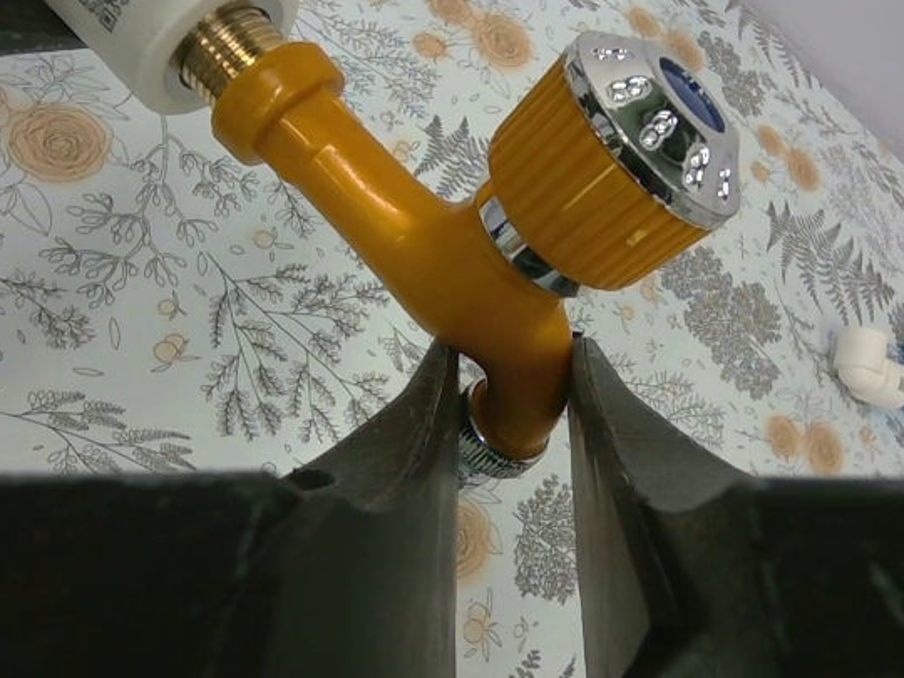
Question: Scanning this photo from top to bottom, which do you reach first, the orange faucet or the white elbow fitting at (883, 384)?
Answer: The orange faucet.

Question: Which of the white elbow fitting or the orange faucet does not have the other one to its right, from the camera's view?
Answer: The white elbow fitting.

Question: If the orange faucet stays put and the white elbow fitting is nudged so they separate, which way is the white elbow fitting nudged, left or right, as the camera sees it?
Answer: Right.

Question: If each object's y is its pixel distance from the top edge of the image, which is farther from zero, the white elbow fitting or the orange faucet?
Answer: The white elbow fitting.

